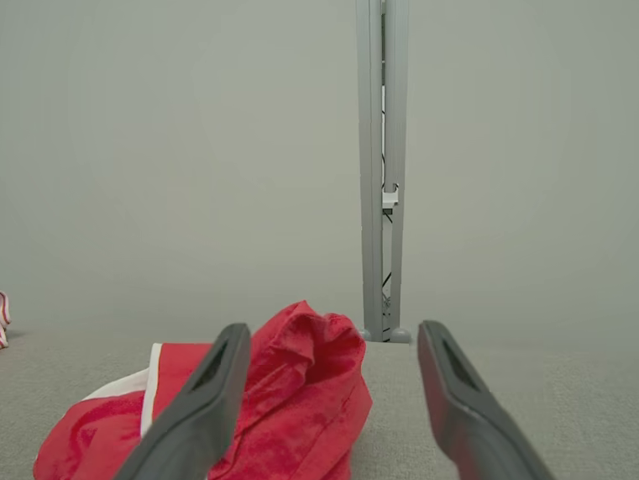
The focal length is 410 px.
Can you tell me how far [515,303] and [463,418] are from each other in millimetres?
694

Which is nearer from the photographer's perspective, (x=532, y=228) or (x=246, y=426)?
(x=246, y=426)

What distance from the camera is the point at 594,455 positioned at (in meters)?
0.263

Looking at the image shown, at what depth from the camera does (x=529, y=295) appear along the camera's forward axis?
0.681 meters

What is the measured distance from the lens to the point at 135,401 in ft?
0.885

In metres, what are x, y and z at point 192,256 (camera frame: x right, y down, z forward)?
(-0.241, 0.033, 0.789)

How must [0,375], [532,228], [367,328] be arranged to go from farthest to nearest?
[367,328]
[532,228]
[0,375]

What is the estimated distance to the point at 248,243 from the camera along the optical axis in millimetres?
760

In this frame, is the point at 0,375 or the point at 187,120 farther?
the point at 187,120

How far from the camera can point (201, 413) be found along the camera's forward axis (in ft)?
0.244

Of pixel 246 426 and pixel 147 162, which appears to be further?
pixel 147 162

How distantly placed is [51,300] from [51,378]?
1.865 ft

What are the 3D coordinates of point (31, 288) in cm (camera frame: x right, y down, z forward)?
(-61.8, 10.4, 88.1)

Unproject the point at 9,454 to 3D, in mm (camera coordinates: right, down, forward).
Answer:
(-234, 160, 289)

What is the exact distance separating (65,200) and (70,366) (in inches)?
19.32

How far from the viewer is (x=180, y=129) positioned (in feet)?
2.404

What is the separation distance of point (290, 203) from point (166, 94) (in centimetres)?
26.6

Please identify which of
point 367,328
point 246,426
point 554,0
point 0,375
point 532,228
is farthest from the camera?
point 367,328

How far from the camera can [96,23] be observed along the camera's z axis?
0.712 meters

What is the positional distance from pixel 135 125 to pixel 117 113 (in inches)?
1.46

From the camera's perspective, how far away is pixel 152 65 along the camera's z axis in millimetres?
713

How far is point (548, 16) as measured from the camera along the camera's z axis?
588mm

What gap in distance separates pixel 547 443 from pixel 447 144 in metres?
0.481
